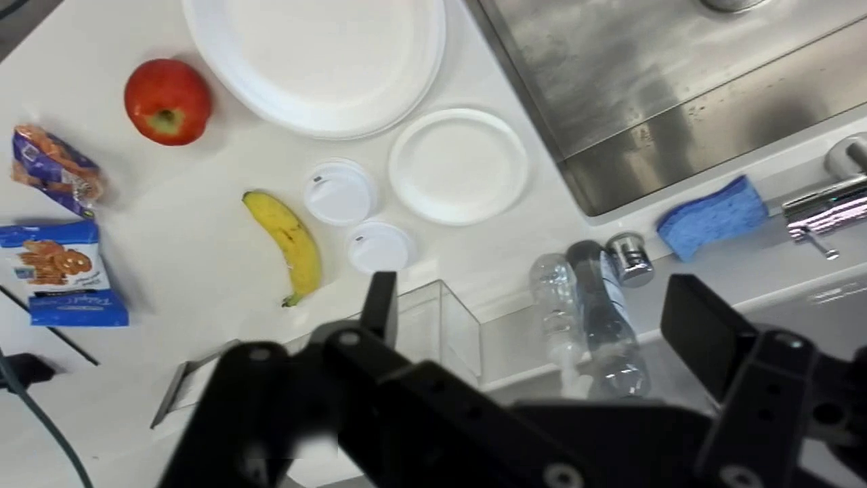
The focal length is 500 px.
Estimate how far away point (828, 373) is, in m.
0.110
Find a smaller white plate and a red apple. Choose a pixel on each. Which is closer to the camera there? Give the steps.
Smaller white plate: at (459, 166), depth ~ 53.8 cm
Red apple: at (168, 102), depth ~ 43.1 cm
Compare the depths: 43.1 < 53.8
Answer: red apple
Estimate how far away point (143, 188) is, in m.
0.567
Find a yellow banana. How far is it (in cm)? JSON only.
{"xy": [288, 245], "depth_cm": 58.9}
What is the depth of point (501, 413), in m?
0.083
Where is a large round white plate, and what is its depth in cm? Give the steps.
Pixel: (315, 60)
Opposite edges: (213, 69), (439, 69)
Size in pixels = 439 - 213 = 226 px
True size ~ 20.7 cm
Depth = focal length * true size / size in pixels = 500 * 20.7 / 226 = 45.8 cm
